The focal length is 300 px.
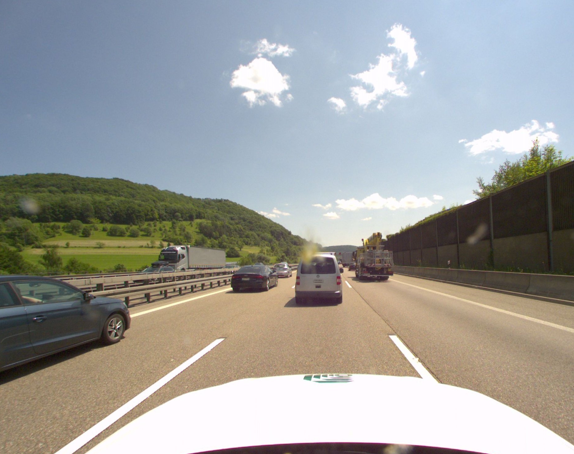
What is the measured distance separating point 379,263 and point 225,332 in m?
17.8

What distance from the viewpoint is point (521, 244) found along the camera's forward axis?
14.6 m

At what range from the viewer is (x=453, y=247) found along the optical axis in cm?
2330

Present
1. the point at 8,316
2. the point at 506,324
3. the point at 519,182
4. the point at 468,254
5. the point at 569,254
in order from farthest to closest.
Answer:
the point at 468,254 > the point at 519,182 > the point at 569,254 > the point at 506,324 > the point at 8,316

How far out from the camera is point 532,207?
13.8m

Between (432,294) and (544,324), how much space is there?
6.59 metres

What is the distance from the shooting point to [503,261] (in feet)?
53.0

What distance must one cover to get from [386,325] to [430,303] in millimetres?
4185

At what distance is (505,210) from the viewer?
1607cm

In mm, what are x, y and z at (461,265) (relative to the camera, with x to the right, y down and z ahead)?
(11441, 2481, 18276)

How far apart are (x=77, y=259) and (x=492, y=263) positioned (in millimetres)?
74343

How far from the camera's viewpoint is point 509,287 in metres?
12.3

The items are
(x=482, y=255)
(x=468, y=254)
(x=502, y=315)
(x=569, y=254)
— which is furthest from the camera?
(x=468, y=254)

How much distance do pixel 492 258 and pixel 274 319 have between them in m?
16.2

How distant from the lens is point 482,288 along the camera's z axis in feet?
47.0

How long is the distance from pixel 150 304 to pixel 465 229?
2088cm

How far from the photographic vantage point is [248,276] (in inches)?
598

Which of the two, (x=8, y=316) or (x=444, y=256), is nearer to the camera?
(x=8, y=316)

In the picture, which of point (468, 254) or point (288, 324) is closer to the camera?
point (288, 324)

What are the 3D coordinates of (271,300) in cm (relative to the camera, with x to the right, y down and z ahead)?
(-61, 294, 1194)

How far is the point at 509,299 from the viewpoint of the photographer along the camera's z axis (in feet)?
33.5

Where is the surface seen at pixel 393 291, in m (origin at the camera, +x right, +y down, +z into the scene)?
(5.26, 3.14, 14.03)

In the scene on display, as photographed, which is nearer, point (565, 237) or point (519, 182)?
point (565, 237)
